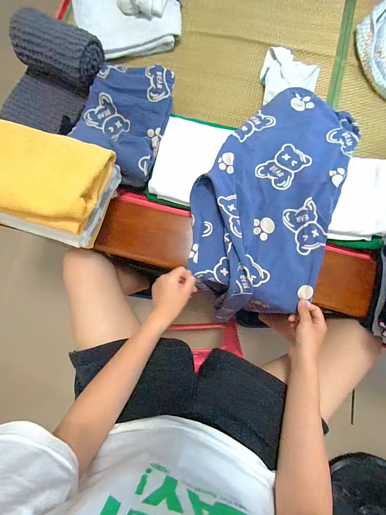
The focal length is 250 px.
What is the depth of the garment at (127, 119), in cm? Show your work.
Edge pixels: (164, 68), (122, 185)
Real span ≈ 27.2 cm
Apparent span = √((164 - 122)² + (185 - 68)²) = 124 px
Depth = focal length × real span / apparent span = 250 × 27.2 / 124 = 54.8 cm
